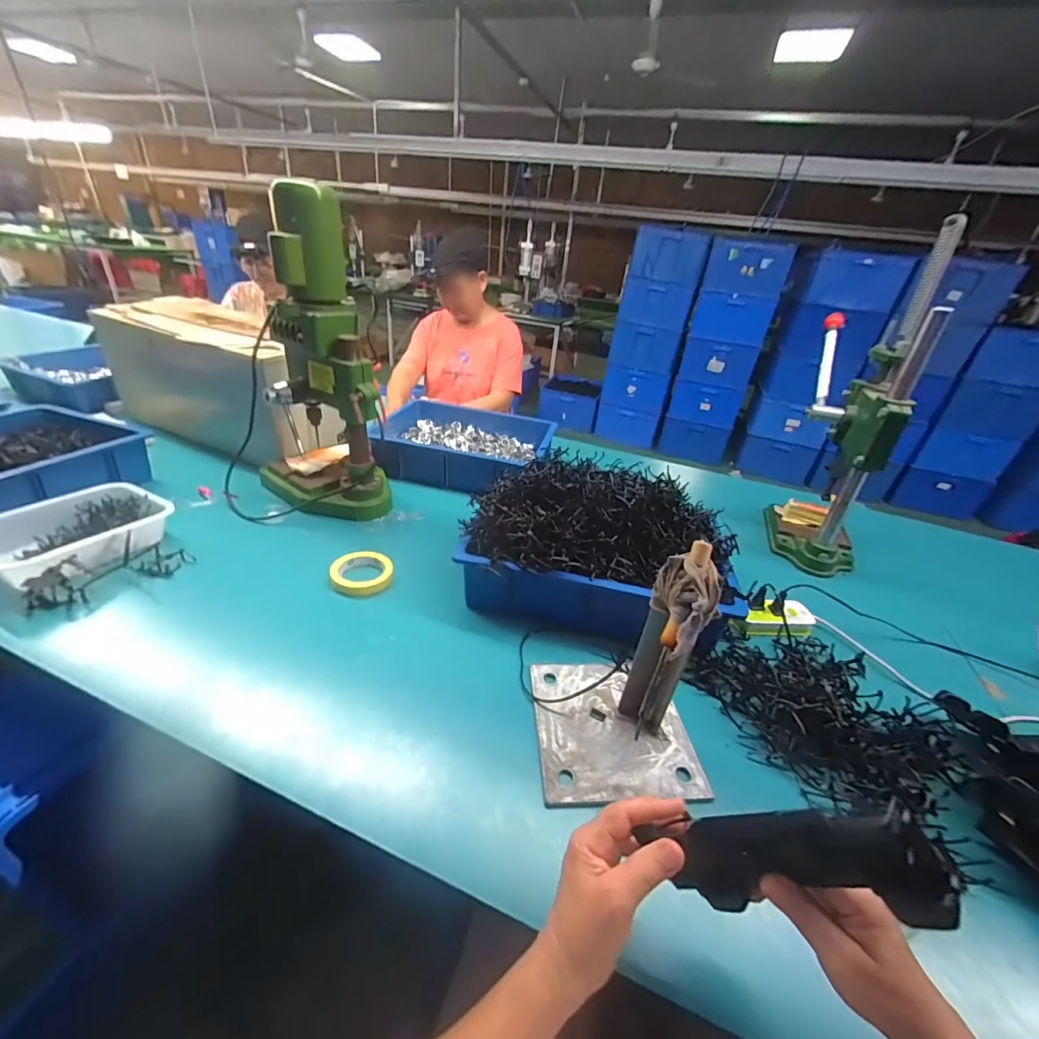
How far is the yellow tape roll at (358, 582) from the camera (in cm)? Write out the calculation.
Endpoints: (329, 573), (393, 573)
Actual span: about 11.6 cm
Apparent span = 393 - 329 = 64 px
Focal length: about 440 px
Depth = focal length * actual span / apparent span = 440 * 11.6 / 64 = 79.8 cm
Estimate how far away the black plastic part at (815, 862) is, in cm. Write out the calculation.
Endpoints: (638, 844), (949, 870)
Actual span: about 22.3 cm
Apparent span = sqrt((949 - 638)^2 + (870 - 844)^2) = 312 px
Depth = focal length * actual span / apparent span = 440 * 22.3 / 312 = 31.4 cm
